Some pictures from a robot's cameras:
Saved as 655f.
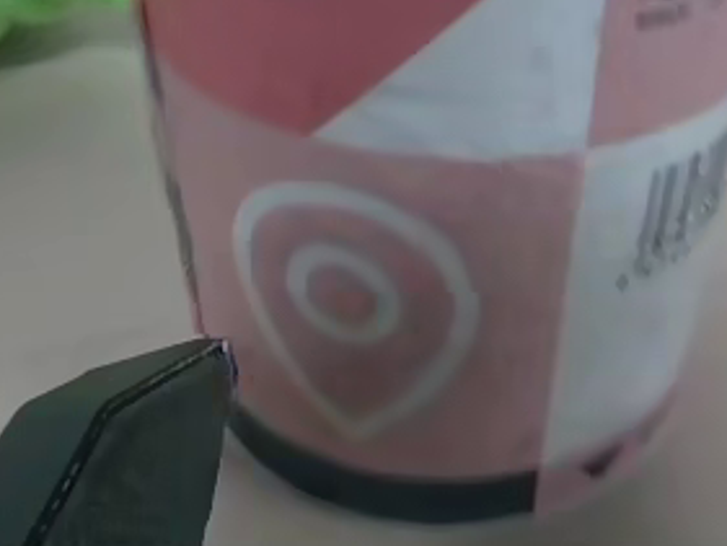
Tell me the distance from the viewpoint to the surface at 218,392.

4.2 in

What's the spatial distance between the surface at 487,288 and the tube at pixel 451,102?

0.8 in

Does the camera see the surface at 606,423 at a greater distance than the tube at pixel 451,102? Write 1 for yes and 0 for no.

1

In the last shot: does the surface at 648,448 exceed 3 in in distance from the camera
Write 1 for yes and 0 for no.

1

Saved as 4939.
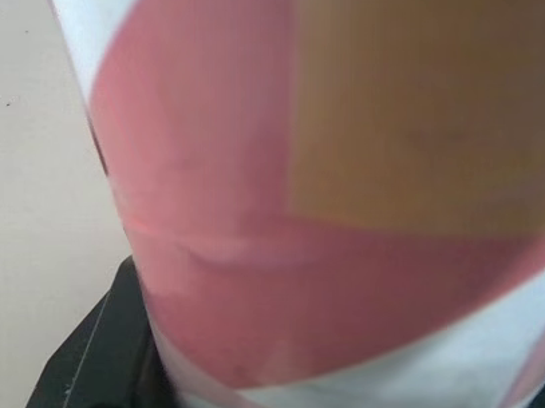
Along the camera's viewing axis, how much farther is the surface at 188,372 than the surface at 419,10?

0.8 in

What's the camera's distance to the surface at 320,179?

1.8 in

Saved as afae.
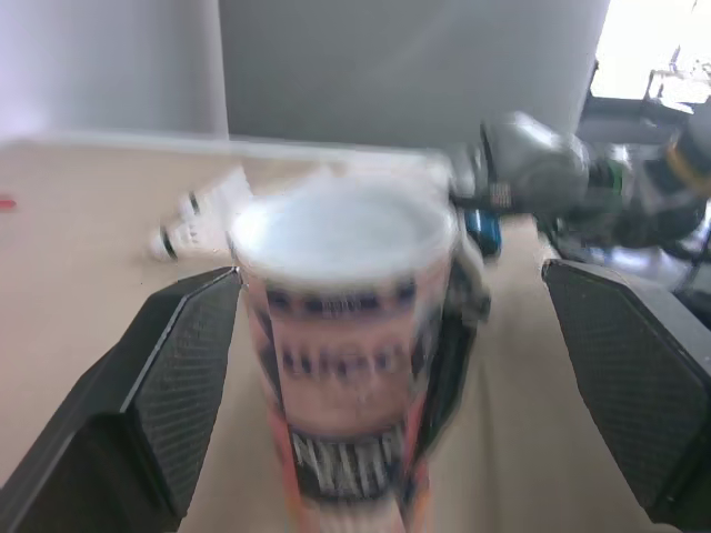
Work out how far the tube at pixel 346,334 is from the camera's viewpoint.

4.4 in

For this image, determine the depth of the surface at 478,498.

8.1 in

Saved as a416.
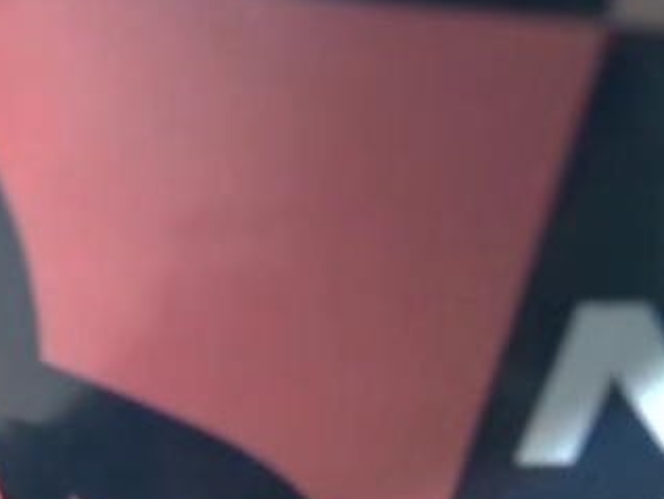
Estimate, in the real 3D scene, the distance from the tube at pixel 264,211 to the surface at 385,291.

0.3 in

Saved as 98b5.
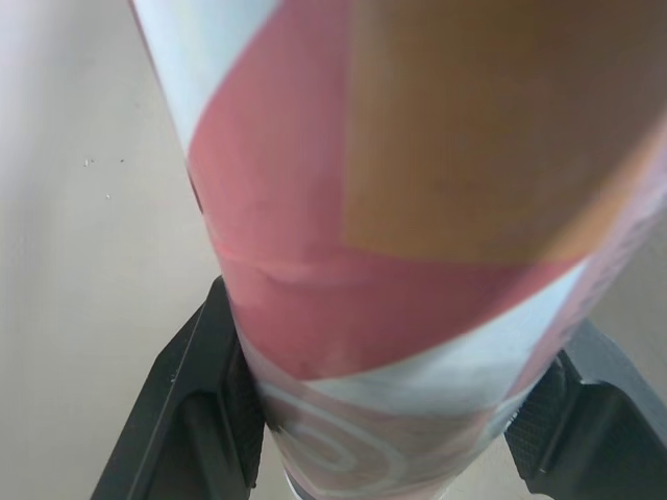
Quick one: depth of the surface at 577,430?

2.4 in

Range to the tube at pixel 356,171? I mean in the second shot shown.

1.8 in

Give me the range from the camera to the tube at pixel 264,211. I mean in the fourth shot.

1.5 in

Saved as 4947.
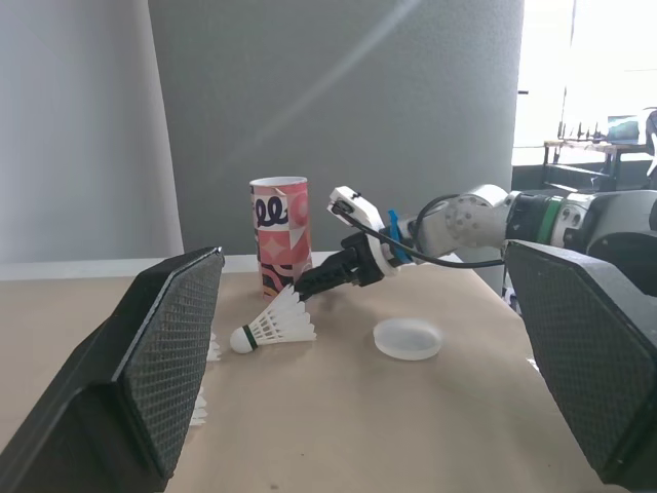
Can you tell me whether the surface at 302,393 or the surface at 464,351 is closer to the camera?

The surface at 302,393

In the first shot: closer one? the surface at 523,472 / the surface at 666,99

The surface at 666,99

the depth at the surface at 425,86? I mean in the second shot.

1.7 in

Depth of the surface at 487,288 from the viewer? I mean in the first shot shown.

3.7 in

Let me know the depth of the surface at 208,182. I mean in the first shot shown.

3.9 in

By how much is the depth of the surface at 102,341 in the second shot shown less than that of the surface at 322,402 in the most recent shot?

10.2 in

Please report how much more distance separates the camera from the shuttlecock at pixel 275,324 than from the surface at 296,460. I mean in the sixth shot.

5.4 in

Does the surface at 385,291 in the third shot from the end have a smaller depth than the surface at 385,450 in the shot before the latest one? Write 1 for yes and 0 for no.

1

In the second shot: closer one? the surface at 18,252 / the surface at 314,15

The surface at 314,15

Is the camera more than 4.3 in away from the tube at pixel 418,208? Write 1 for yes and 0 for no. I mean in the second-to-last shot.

0

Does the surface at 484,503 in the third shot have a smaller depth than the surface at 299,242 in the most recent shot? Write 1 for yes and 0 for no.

1

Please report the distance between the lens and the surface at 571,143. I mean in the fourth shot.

1.5 in

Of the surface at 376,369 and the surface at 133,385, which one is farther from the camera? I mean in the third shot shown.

The surface at 376,369

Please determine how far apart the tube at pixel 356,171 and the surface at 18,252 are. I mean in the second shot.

4.5 in

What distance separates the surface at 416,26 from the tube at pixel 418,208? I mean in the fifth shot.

0.7 in

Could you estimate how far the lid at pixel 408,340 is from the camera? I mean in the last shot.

15.9 in

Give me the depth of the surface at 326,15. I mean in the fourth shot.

1.4 in

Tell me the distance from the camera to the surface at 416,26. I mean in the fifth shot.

1.5 in

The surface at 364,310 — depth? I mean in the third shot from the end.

1.6 in

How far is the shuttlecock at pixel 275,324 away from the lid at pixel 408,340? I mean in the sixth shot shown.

5.2 in

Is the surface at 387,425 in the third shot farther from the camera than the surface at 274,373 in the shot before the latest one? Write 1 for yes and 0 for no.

1

